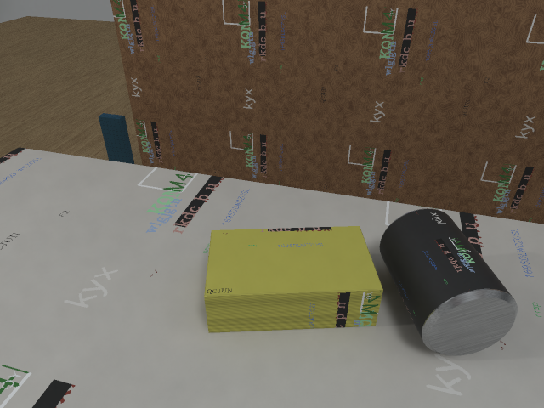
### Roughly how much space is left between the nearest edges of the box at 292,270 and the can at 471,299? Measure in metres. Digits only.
0.017

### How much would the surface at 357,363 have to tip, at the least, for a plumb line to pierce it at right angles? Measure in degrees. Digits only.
0

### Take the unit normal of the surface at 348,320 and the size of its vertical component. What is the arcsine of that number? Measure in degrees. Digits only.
0

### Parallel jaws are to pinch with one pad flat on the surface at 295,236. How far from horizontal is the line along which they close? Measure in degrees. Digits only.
90

